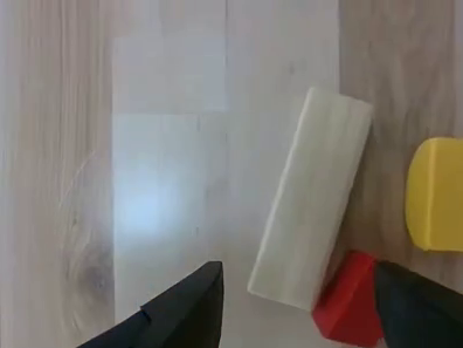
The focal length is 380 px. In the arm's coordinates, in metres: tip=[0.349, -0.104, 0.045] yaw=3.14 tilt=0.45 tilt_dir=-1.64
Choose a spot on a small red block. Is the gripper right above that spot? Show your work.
Small red block: at (346, 301)
Going straight down, the gripper lands at: (290, 275)
Error right in the image ≈ 0.019 m
Error up in the image ≈ -0.009 m
Image right, in the arm's axes = (cos(yaw), sin(yaw)) = (cos(3.14), sin(3.14)) = (-1.000, 0.002)
Image up, in the arm's axes = (-sin(yaw), cos(yaw)) = (-0.002, -1.000)
Move = error right × image right + error up × image up = 0.019 × (-1.000, 0.002) + (-0.009) × (-0.002, -1.000) = (-0.019, 0.009) m
Target = tip + move = (0.349, -0.104) + (-0.019, 0.009) = (0.330, -0.095) m
Distance to move = √((-0.019)² + 0.009²) = 0.021 m
Lined up (within 0.02 m)? 0.021 ≥ 0.02, so no
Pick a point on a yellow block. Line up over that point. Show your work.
Yellow block: at (461, 196)
Going straight down, the gripper lands at: (290, 275)
Error right in the image ≈ 0.058 m
Error up in the image ≈ 0.027 m
Image right, in the arm's axes = (cos(yaw), sin(yaw)) = (cos(3.14), sin(3.14)) = (-1.000, 0.002)
Image up, in the arm's axes = (-sin(yaw), cos(yaw)) = (-0.002, -1.000)
Move = error right × image right + error up × image up = 0.058 × (-1.000, 0.002) + 0.027 × (-0.002, -1.000) = (-0.058, -0.027) m
Target = tip + move = (0.349, -0.104) + (-0.058, -0.027) = (0.291, -0.131) m
Distance to move = √((-0.058)² + (-0.027)²) = 0.064 m
Already lined up (within 0.02 m)? 0.064 ≥ 0.02, so no
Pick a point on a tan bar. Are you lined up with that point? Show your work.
Tan bar: at (309, 200)
Going straight down, the gripper lands at: (290, 275)
Error right in the image ≈ 0.007 m
Error up in the image ≈ 0.026 m
Image right, in the arm's axes = (cos(yaw), sin(yaw)) = (cos(3.14), sin(3.14)) = (-1.000, 0.002)
Image up, in the arm's axes = (-sin(yaw), cos(yaw)) = (-0.002, -1.000)
Move = error right × image right + error up × image up = 0.007 × (-1.000, 0.002) + 0.026 × (-0.002, -1.000) = (-0.007, -0.026) m
Target = tip + move = (0.349, -0.104) + (-0.007, -0.026) = (0.342, -0.130) m
Distance to move = √((-0.007)² + (-0.026)²) = 0.027 m
Lined up (within 0.02 m)? 0.027 ≥ 0.02, so no
